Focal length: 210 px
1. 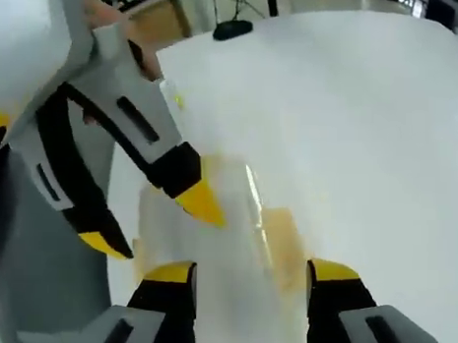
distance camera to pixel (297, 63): 32 cm
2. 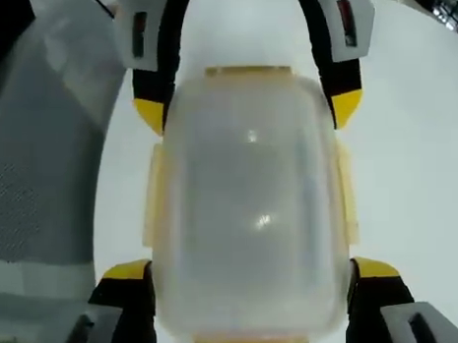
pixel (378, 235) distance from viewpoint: 16 cm
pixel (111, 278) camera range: 8 cm
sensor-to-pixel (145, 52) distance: 10 cm
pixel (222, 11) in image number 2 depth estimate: 28 cm
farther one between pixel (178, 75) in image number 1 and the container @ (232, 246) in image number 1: pixel (178, 75) in image number 1
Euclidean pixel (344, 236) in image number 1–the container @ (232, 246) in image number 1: 12 cm
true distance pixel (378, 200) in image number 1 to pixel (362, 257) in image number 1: 7 cm
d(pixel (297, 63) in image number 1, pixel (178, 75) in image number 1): 24 cm
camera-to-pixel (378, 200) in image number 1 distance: 19 cm
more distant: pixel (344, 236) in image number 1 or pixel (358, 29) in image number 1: pixel (358, 29) in image number 1
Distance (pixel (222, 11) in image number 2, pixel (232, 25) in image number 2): 6 cm
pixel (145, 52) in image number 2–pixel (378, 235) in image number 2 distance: 24 cm
